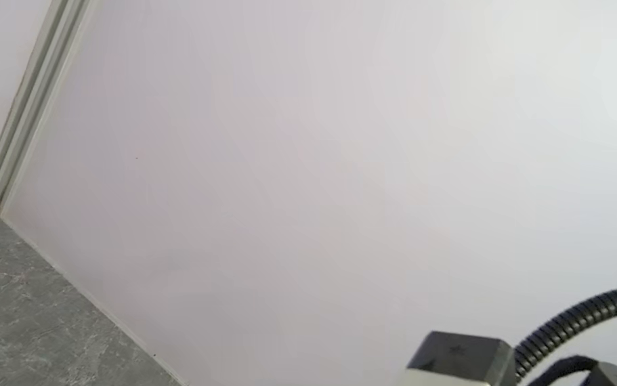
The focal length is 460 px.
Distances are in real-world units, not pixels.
| d(pixel (7, 248), pixel (17, 366)) | 212 mm |
| depth at pixel (7, 248) | 601 mm |
| line length pixel (597, 222) to pixel (475, 301) | 157 mm |
| pixel (579, 43) range from camera | 579 mm |
| camera range to pixel (475, 301) | 612 mm |
